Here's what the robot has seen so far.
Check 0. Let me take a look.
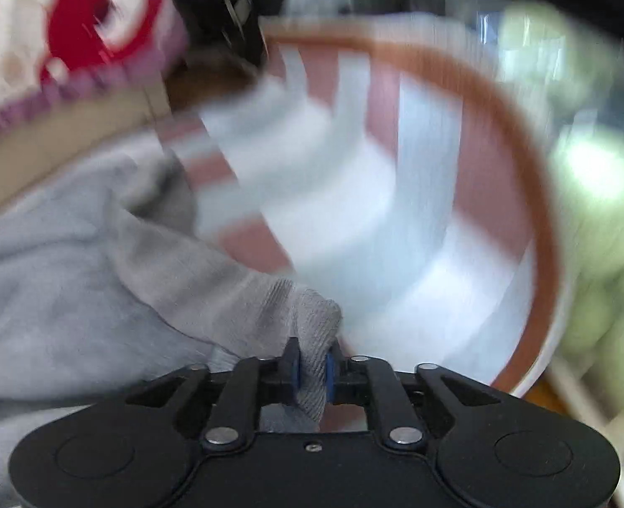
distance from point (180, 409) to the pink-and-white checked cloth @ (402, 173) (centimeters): 23.1
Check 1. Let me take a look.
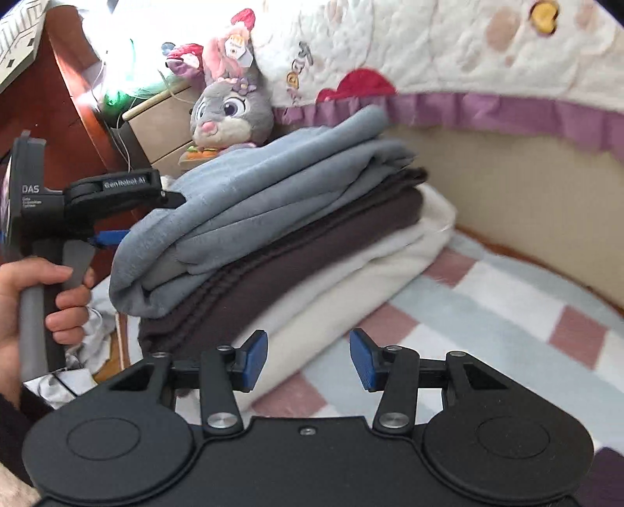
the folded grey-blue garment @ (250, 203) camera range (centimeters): 23.4
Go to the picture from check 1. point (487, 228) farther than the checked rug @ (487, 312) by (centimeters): 5.8
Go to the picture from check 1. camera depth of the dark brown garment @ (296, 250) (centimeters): 25.9
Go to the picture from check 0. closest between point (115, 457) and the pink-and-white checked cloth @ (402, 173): point (115, 457)
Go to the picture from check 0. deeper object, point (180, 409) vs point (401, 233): point (401, 233)
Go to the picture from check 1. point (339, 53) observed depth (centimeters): 36.2
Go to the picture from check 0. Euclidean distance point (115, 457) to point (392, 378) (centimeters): 7.4
